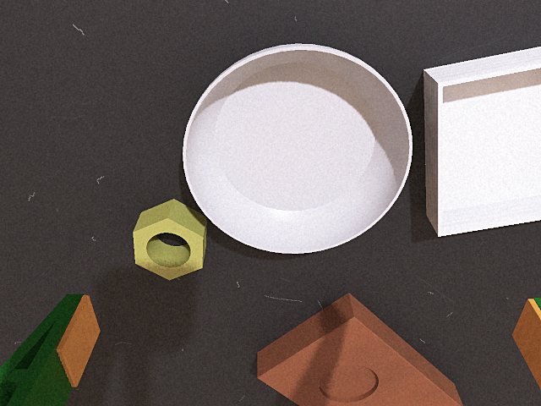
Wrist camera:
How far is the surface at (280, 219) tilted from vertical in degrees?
44 deg
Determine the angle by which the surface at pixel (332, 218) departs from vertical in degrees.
37 deg
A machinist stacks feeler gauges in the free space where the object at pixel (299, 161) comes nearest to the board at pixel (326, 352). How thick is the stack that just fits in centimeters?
5.4 cm
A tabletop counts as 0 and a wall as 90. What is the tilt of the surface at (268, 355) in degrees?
90 deg
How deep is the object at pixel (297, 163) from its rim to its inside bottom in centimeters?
1.9 cm
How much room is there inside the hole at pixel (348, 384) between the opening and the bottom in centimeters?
0.3 cm
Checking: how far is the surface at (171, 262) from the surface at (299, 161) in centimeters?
8.1 cm
